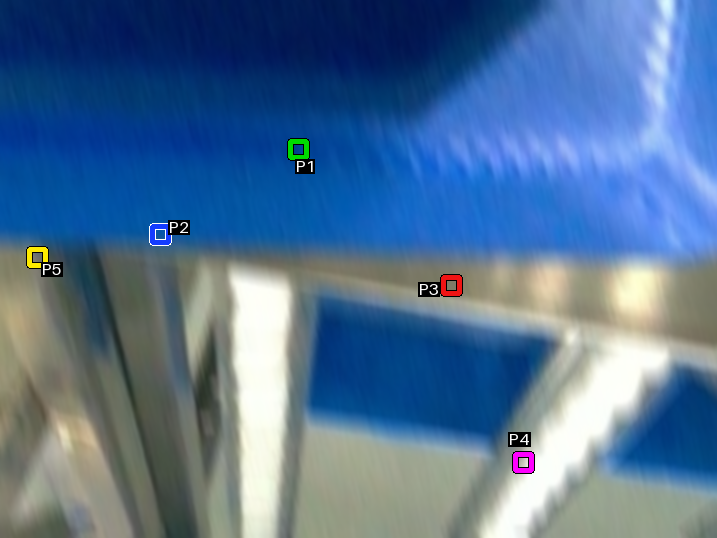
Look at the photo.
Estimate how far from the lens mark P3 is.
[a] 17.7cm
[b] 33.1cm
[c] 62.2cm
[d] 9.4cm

[b]

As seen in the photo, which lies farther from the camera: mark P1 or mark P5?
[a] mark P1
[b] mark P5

[b]

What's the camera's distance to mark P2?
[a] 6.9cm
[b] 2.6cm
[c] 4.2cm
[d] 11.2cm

[a]

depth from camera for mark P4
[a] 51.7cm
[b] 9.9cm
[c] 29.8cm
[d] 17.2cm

[a]

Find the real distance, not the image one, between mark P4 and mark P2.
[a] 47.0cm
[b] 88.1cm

[a]

